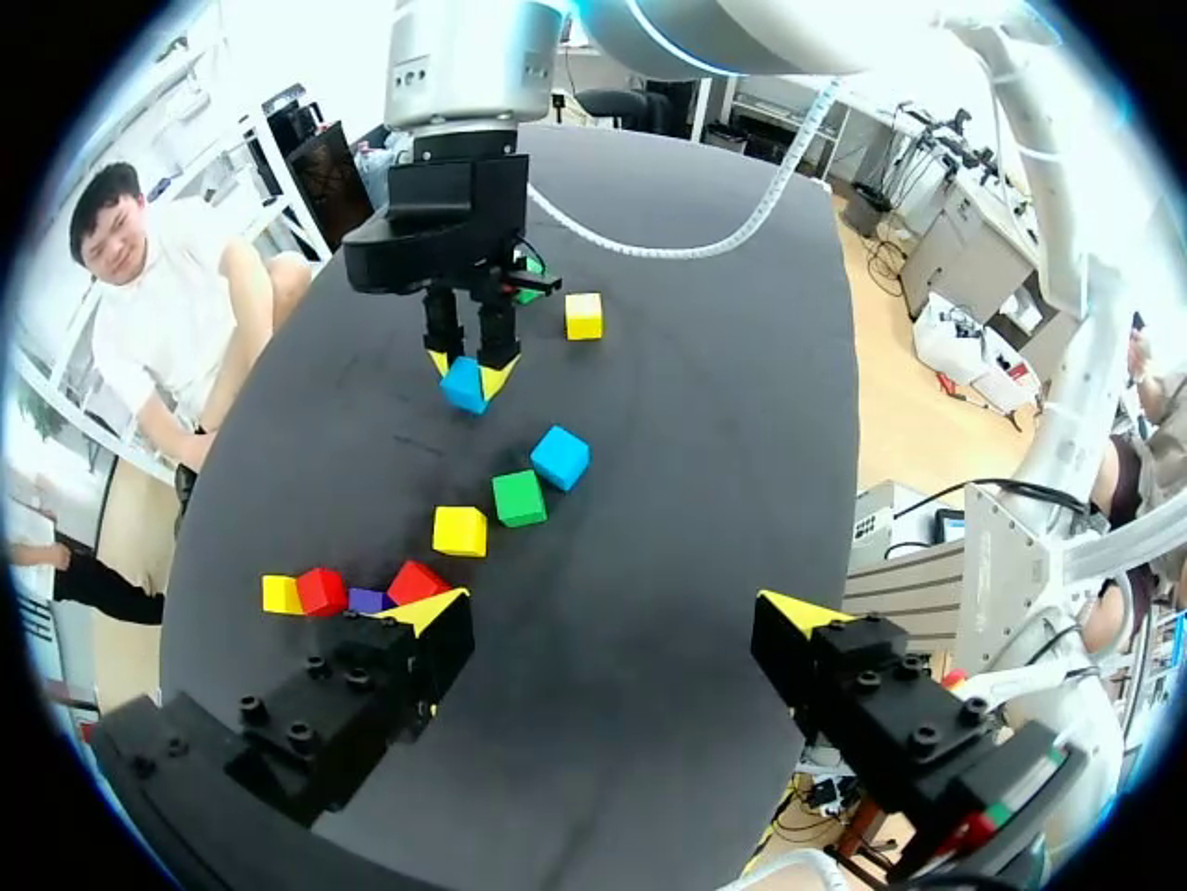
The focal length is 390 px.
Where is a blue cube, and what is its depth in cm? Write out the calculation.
Pixel: (562, 455)
Opposite edges: (540, 442), (581, 473)
Size in the image = sqrt((581 - 540)^2 + (473 - 442)^2) = 51 px
True size: about 3.6 cm
Distance from the camera = focal length * true size / size in the image = 390 * 3.6 / 51 = 27.5 cm
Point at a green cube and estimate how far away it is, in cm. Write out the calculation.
Pixel: (516, 490)
Opposite edges: (514, 474), (524, 523)
Size in the image = sqrt((524 - 514)^2 + (523 - 474)^2) = 50 px
True size: about 3.4 cm
Distance from the camera = focal length * true size / size in the image = 390 * 3.4 / 50 = 26.5 cm
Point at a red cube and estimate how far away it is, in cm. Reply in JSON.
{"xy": [323, 589], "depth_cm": 22.0}
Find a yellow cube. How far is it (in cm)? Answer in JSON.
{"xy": [459, 528], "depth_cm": 24.5}
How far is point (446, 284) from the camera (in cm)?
21.5
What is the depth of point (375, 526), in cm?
27.0
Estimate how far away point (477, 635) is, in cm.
24.5
